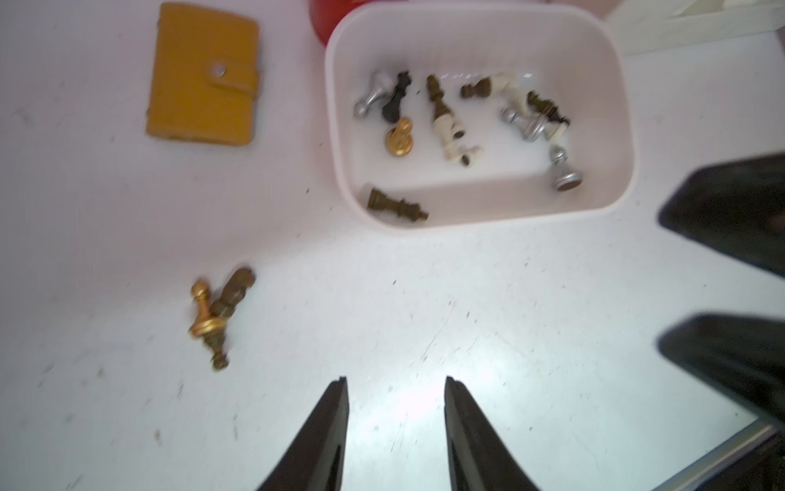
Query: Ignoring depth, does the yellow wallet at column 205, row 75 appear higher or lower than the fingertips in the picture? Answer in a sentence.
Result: The yellow wallet at column 205, row 75 is higher in the picture.
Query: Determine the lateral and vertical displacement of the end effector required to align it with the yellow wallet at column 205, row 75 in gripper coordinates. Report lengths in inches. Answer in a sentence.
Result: The alignment correction needed for the yellow wallet at column 205, row 75 in the end effector's frame is 6.1in left and 3.9in up.
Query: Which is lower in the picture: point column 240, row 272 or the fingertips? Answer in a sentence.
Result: The fingertips are lower in the picture.
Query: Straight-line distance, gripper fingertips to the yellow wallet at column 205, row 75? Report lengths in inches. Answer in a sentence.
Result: The straight-line distance between the gripper tips and the yellow wallet at column 205, row 75 is 10.6in.
